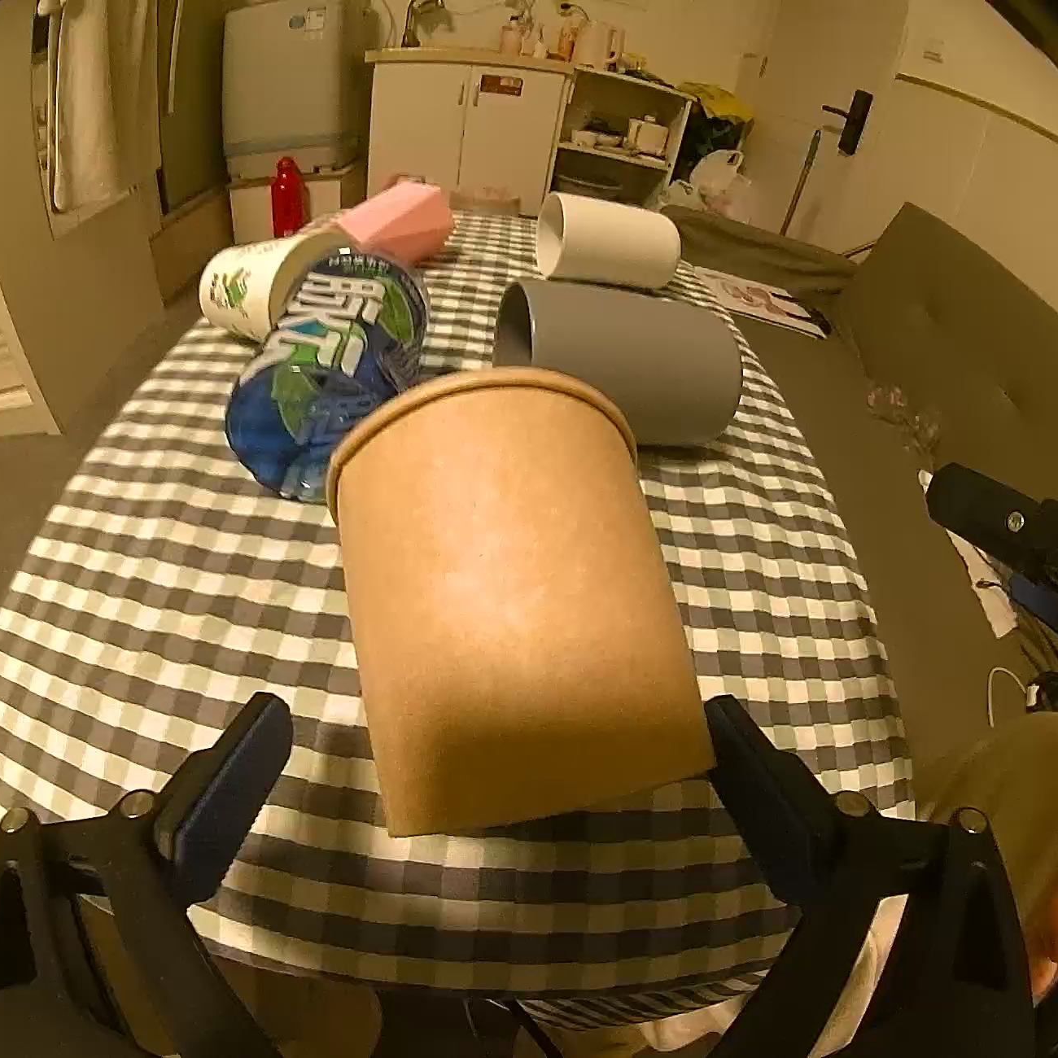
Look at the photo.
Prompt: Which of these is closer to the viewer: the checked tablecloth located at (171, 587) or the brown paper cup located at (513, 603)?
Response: The brown paper cup is nearer.

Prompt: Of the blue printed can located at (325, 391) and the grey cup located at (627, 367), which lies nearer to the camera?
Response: The blue printed can.

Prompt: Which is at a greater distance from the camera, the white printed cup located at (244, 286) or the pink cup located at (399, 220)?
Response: I think the pink cup.

